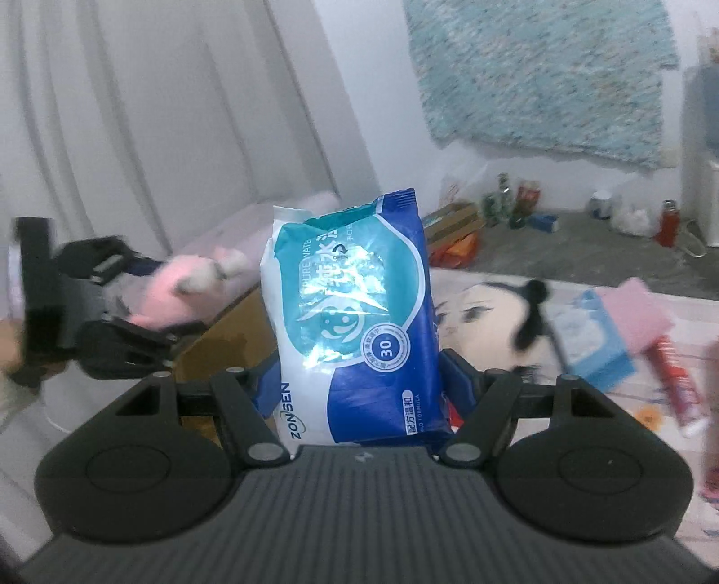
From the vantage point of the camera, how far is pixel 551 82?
120.9cm

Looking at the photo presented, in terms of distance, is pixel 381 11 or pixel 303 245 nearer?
pixel 303 245

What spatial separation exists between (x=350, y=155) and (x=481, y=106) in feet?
2.44

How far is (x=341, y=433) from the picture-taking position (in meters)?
0.10

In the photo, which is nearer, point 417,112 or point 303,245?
point 303,245

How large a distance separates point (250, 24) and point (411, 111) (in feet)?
3.13

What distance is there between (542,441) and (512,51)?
69.32 inches

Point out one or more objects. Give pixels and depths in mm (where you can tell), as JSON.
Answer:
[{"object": "teal cloth", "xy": [539, 72], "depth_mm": 1217}, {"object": "pink pack", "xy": [637, 309], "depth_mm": 318}, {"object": "red tube", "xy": [679, 387]}, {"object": "cardboard box", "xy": [224, 337], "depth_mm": 514}, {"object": "blue tissue pack", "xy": [588, 332]}, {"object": "checked bedsheet", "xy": [651, 404]}]

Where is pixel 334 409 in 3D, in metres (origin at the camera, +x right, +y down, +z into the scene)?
(-0.010, 0.045, 0.103)

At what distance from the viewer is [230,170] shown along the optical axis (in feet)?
4.39

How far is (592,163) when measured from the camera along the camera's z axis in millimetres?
1302

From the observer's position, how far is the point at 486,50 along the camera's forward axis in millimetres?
1304

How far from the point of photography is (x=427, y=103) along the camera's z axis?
166.8 cm

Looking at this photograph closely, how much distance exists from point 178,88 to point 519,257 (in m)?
1.67

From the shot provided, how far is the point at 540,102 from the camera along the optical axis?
4.271 feet

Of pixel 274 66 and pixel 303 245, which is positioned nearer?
pixel 303 245

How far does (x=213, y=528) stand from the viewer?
3.5 cm

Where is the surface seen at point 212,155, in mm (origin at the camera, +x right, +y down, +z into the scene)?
(-653, -512, 1269)
